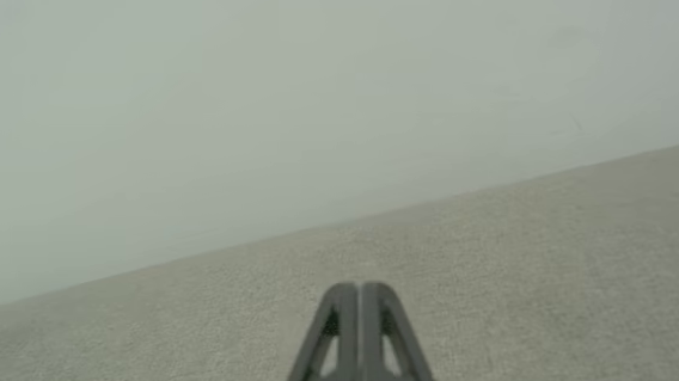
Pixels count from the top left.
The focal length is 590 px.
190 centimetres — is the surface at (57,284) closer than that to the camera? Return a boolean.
true

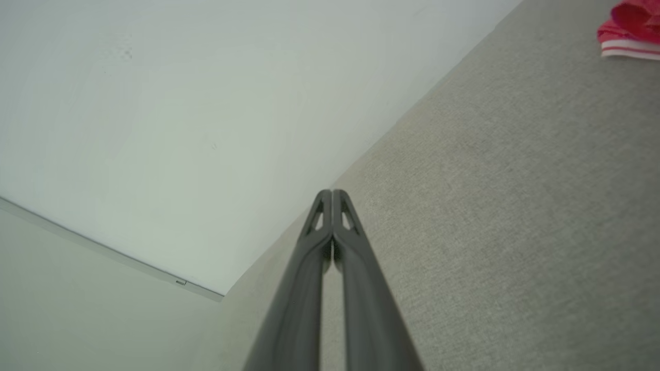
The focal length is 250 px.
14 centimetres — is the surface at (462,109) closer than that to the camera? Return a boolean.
false

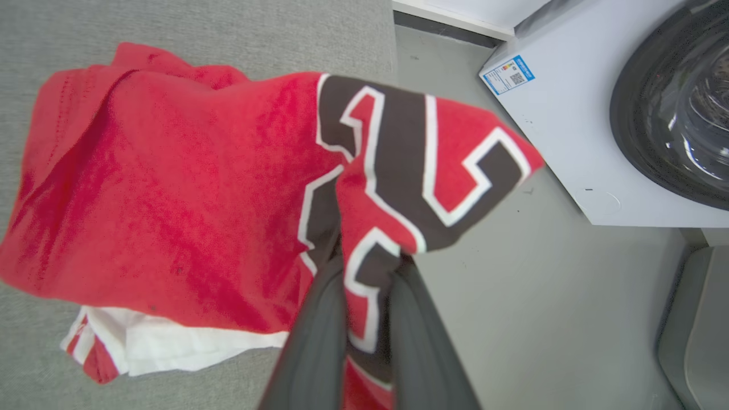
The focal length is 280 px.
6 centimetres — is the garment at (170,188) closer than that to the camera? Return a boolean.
false

